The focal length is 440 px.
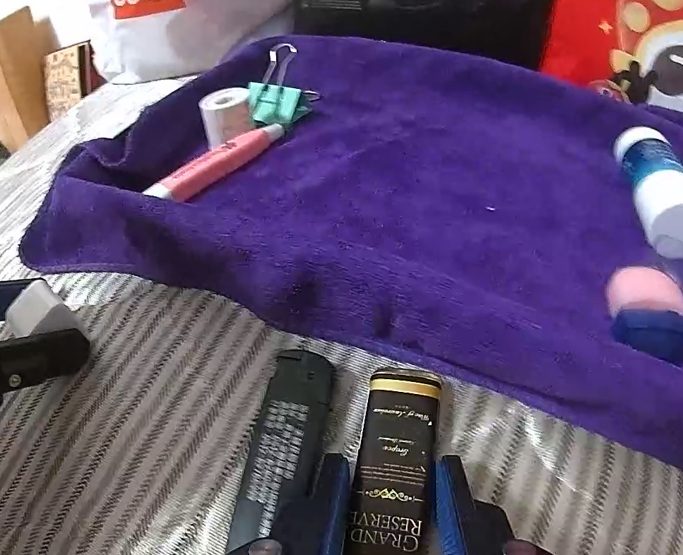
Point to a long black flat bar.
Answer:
[285,435]

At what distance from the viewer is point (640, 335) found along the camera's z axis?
124 mm

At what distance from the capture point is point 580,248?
0.171 metres

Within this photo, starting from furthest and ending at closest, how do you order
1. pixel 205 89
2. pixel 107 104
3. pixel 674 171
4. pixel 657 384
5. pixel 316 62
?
pixel 107 104, pixel 316 62, pixel 205 89, pixel 674 171, pixel 657 384

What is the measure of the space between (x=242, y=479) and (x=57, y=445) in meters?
0.085

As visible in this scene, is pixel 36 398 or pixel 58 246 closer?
pixel 36 398

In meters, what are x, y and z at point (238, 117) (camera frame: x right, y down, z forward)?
(-0.058, -0.090, 0.227)

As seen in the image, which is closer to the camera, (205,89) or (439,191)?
(439,191)

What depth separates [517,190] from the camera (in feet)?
0.657

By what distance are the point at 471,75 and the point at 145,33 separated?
0.280m

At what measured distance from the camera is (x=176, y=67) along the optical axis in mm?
356

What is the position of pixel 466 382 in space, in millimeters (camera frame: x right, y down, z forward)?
(41, 34, 134)

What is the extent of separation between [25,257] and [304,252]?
175mm

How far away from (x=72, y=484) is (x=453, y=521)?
5.14 inches

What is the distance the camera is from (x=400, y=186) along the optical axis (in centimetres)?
20.4

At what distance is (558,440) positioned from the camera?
11.9 cm

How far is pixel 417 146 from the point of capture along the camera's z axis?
229mm

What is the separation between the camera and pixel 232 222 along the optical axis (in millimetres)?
143
